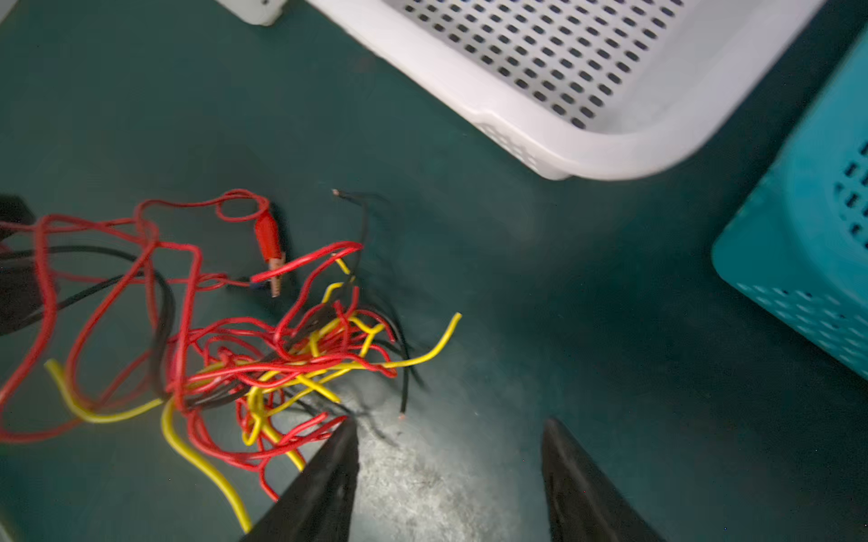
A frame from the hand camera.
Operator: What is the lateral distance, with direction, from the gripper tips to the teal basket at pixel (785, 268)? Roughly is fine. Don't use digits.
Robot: Right: one hundred forty-six millimetres
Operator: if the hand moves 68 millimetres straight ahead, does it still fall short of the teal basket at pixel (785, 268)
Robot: No
